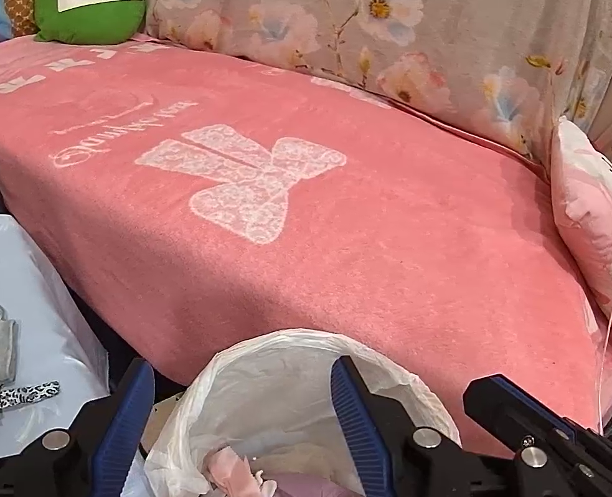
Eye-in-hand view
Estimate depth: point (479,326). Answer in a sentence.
Point (479,326) lies at roughly 0.381 m from the camera.

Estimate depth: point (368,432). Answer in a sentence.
Point (368,432) lies at roughly 0.095 m from the camera.

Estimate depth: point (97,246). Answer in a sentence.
Point (97,246) lies at roughly 0.425 m from the camera.

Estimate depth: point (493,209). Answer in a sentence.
Point (493,209) lies at roughly 0.585 m from the camera.

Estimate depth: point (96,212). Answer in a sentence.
Point (96,212) lies at roughly 0.395 m from the camera.

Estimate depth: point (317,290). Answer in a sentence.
Point (317,290) lies at roughly 0.361 m from the camera.

